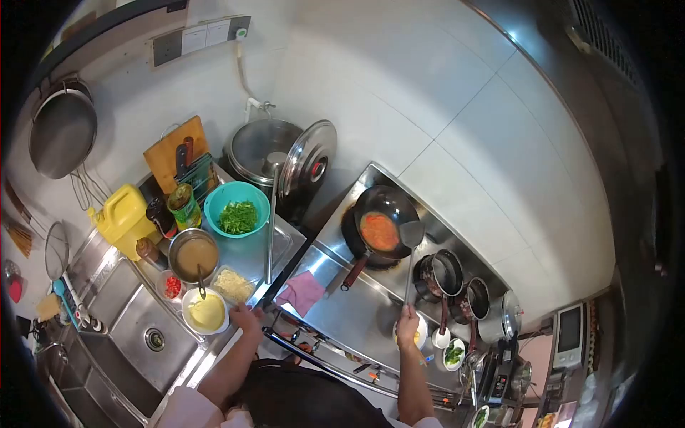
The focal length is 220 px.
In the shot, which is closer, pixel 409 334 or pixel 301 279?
pixel 409 334

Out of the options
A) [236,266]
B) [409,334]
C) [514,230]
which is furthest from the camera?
[514,230]

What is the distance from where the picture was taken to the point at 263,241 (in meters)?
0.797

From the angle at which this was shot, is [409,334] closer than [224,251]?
Yes

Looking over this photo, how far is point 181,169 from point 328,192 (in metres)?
0.919

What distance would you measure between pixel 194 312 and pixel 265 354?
876mm

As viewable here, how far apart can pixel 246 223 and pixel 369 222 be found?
0.522 meters

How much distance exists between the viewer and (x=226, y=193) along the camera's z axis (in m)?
0.740

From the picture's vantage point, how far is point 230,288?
25.31 inches

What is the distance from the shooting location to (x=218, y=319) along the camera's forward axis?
0.578 m

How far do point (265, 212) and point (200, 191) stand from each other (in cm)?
25.3

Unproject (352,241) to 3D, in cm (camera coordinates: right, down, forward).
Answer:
(6.7, 7.9, 89.2)

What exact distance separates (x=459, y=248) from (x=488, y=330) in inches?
21.10

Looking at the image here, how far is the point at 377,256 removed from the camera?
37.00 inches

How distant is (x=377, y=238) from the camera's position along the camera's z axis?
94.9 cm

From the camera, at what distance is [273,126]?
34.98 inches

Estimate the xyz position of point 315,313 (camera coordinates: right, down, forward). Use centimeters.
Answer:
(-8.0, 34.7, 77.9)

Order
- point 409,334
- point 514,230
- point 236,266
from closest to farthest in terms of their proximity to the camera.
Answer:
point 409,334 < point 236,266 < point 514,230

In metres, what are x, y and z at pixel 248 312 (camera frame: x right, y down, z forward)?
(-0.260, 0.266, 0.569)

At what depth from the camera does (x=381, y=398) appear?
717 millimetres

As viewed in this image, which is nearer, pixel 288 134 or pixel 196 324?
pixel 196 324

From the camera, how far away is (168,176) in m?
0.529

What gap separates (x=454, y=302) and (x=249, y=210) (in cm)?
106.6
